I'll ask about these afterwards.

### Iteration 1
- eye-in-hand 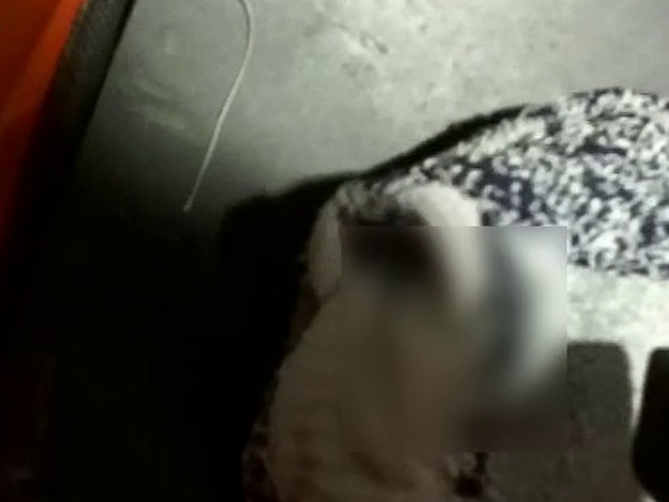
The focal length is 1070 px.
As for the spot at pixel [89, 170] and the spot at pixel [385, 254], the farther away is the spot at pixel [89, 170].
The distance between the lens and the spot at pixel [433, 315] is 17.3 centimeters.
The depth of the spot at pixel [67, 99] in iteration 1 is 20.4 centimeters.

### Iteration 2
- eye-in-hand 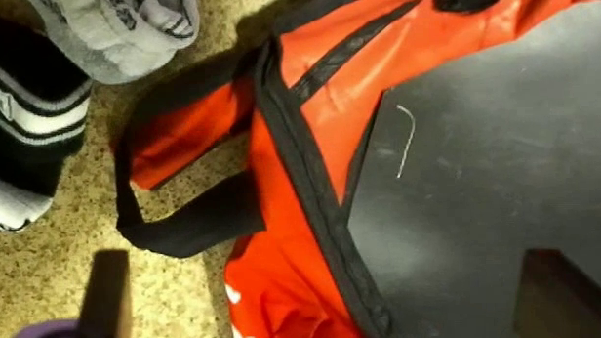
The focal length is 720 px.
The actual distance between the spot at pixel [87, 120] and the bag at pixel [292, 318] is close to 18.3 centimeters.
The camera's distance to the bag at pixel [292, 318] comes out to 44.5 centimeters.
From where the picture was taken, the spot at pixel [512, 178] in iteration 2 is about 48.2 centimeters away.
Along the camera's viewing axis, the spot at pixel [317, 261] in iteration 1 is 18.5 centimeters out.
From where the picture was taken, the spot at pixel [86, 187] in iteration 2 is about 46.4 centimeters away.
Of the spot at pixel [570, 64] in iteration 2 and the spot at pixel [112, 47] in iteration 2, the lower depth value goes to the spot at pixel [112, 47] in iteration 2.
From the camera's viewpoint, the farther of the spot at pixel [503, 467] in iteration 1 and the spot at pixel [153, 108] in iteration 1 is the spot at pixel [153, 108] in iteration 1.
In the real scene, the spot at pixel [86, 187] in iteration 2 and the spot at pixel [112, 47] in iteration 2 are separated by 11.4 centimeters, point to point.
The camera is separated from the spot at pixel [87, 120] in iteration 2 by 45.3 centimeters.
